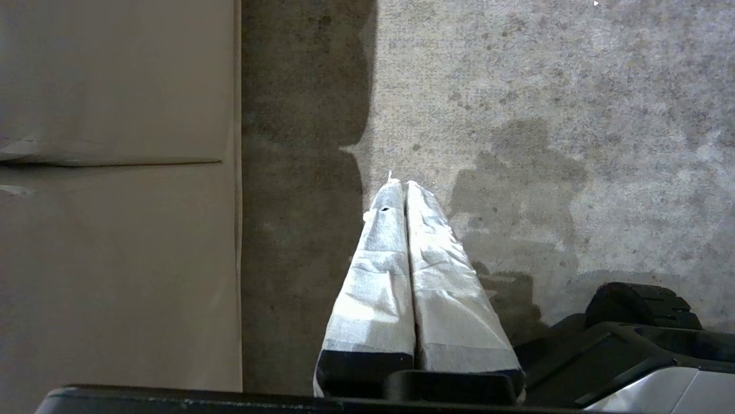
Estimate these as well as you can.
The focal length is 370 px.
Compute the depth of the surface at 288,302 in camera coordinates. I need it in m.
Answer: 0.554 m.
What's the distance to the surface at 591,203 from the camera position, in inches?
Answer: Roughly 20.2 in from the viewpoint.
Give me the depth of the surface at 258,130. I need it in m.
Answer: 0.517 m, roughly.
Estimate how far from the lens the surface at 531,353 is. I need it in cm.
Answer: Close to 50.4 cm.
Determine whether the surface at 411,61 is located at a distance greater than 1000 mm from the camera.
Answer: Nope
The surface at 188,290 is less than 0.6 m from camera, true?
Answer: Yep
